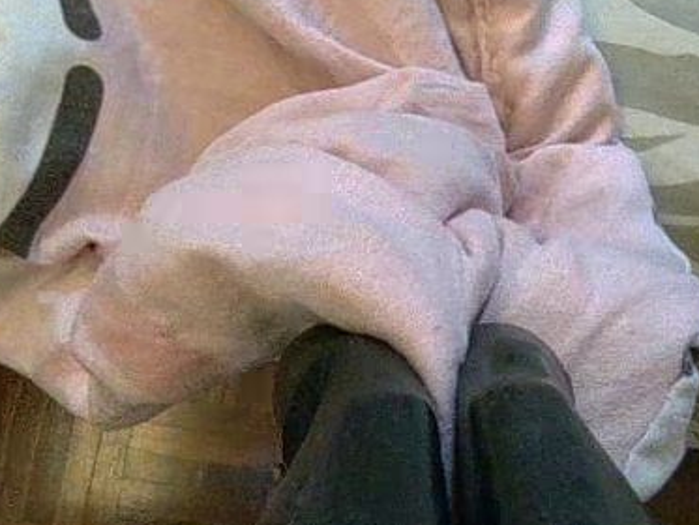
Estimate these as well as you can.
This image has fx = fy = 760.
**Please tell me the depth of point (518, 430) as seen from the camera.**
Close to 0.065 metres.

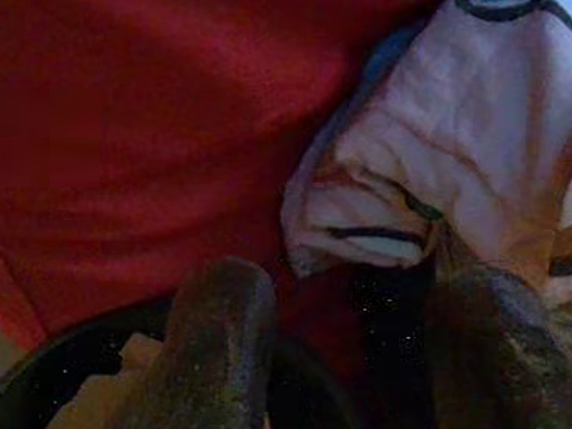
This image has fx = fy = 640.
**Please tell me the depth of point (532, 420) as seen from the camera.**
Close to 0.062 metres.

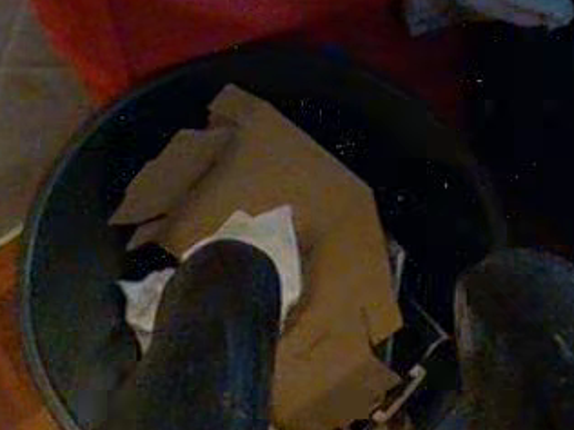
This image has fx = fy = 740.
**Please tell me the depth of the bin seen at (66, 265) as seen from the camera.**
Close to 0.481 metres.

